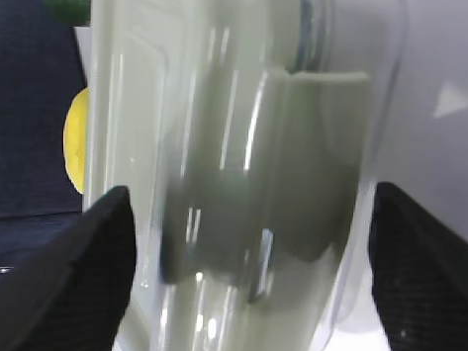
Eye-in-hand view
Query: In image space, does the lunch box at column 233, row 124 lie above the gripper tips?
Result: Yes.
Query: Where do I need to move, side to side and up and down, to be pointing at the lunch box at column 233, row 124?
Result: Jog 0.1 inches to the left and 1.3 inches up.
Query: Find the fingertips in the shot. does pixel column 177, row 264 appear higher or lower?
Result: Pixel column 177, row 264 is lower in the shot.
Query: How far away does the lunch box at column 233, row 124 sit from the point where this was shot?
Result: I'd say 3.7 inches.
